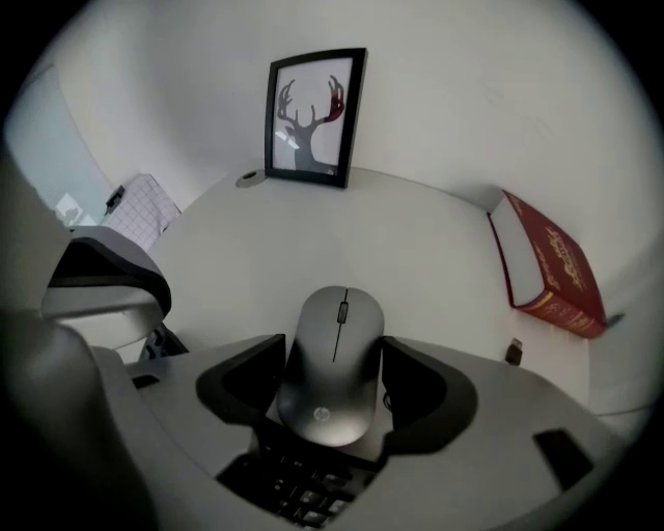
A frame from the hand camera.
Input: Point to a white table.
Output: column 311, row 233
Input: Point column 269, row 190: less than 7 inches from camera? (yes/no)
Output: no
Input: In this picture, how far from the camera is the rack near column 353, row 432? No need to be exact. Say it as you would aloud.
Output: not in this picture
